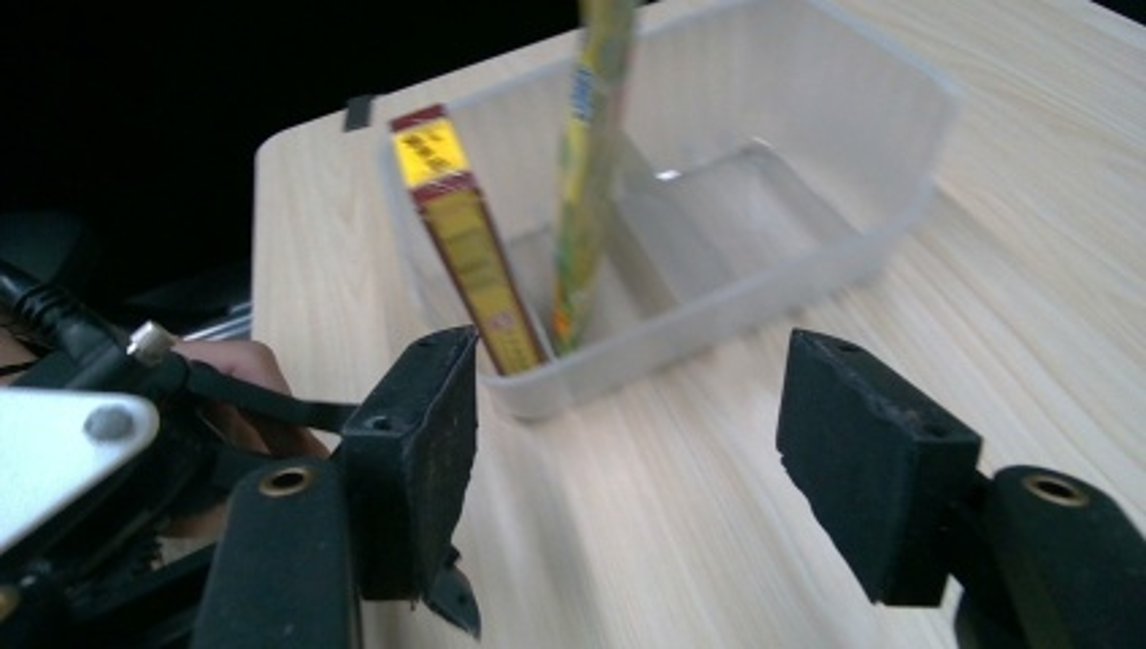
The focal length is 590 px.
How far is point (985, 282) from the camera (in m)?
0.29
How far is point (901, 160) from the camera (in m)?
0.28
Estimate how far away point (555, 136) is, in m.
0.33
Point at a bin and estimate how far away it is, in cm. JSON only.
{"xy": [825, 255], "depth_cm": 25.3}
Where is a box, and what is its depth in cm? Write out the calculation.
Pixel: (466, 244)
Edge pixels: (438, 254), (493, 231)
Size in pixels = sqrt((493 - 438)^2 + (254 - 231)^2) = 60 px
True size ≈ 2.2 cm
Distance = focal length * true size / size in pixels = 590 * 2.2 / 60 = 21.6 cm
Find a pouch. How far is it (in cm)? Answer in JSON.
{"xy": [590, 174], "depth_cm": 19.2}
